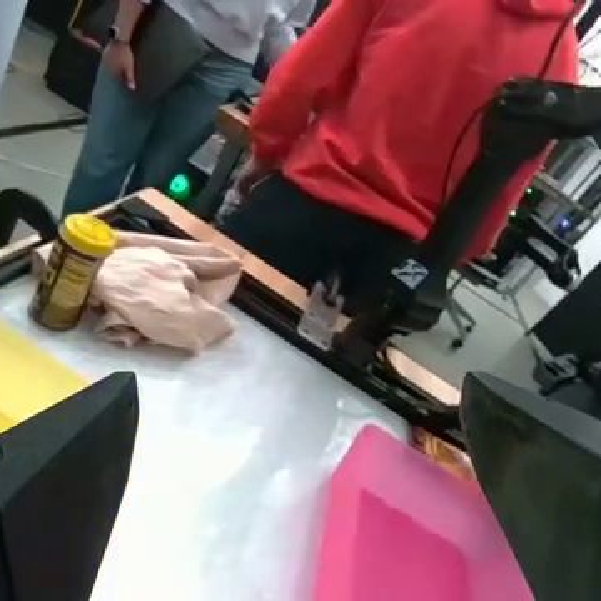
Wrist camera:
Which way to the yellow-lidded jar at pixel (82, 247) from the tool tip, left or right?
That's left.

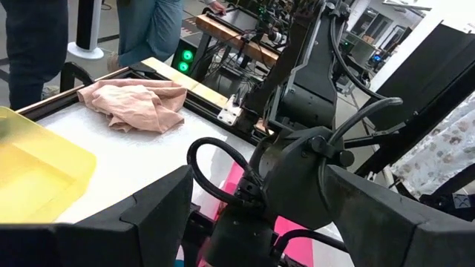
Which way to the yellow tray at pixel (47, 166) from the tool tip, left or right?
That's left.

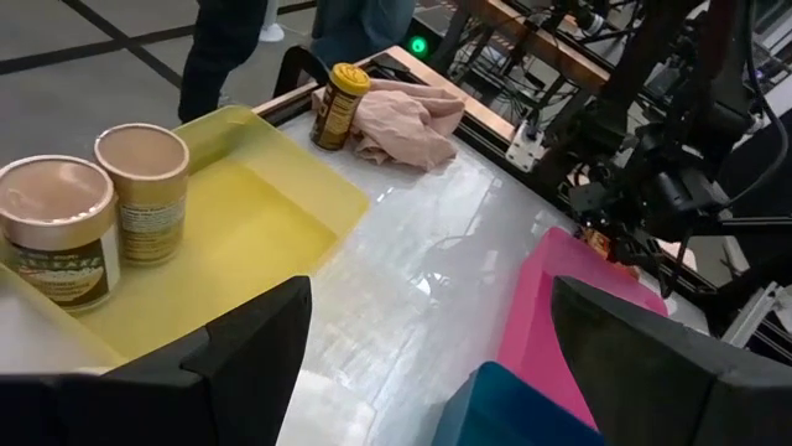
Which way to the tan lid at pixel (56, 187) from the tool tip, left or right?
That's left.

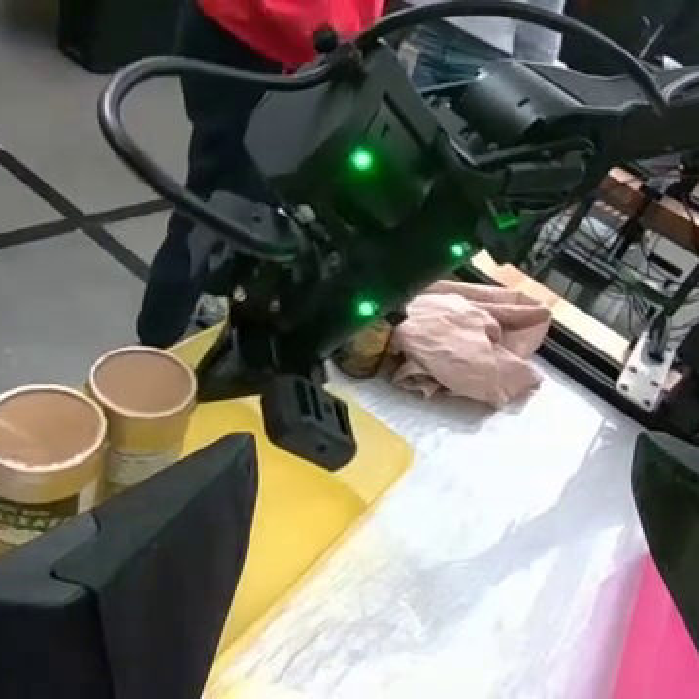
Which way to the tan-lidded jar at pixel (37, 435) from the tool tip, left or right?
That's left.

